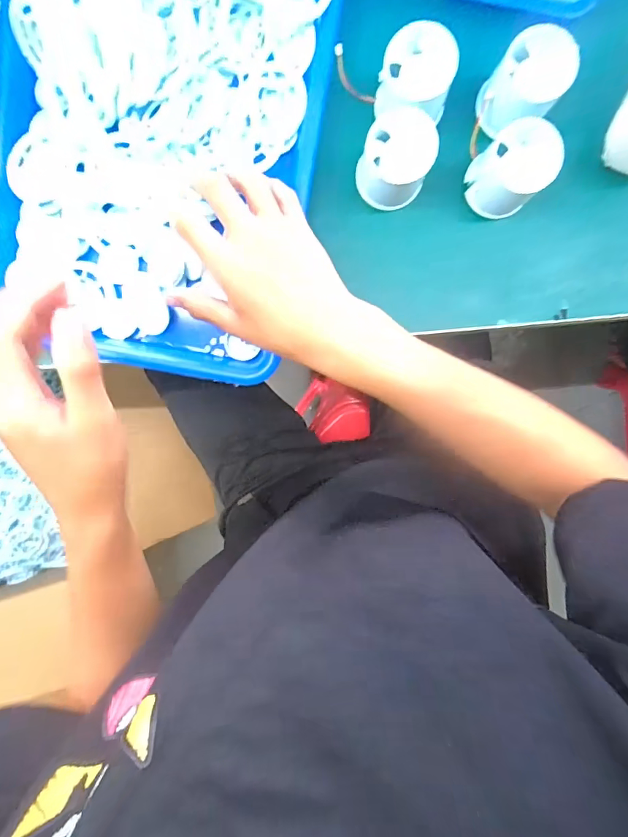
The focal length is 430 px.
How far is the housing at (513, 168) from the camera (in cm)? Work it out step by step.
Edges: (468, 205), (558, 130)
Actual size ~ 9.1 cm
Apparent size = sqrt((558 - 468)**2 + (205 - 130)**2) = 117 px
Distance = focal length * actual size / apparent size = 430 * 9.1 / 117 = 33.4 cm
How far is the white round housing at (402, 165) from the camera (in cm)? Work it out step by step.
Edges: (397, 108), (397, 209)
Actual size ~ 7.9 cm
Apparent size = 209 - 108 = 101 px
Distance = focal length * actual size / apparent size = 430 * 7.9 / 101 = 33.6 cm
